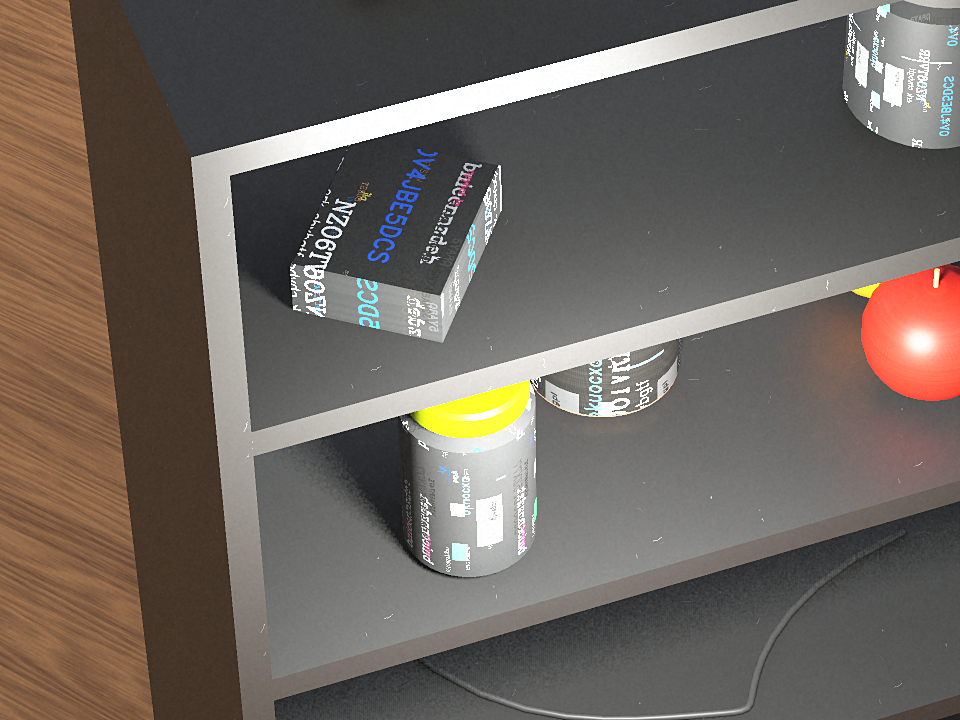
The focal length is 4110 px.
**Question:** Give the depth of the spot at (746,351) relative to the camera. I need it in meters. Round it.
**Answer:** Roughly 2.0 m

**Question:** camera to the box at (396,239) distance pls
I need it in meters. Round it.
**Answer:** Roughly 1.7 m

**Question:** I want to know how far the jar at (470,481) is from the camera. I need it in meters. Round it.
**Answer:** Roughly 1.8 m

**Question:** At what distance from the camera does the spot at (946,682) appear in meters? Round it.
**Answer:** Roughly 2.0 m

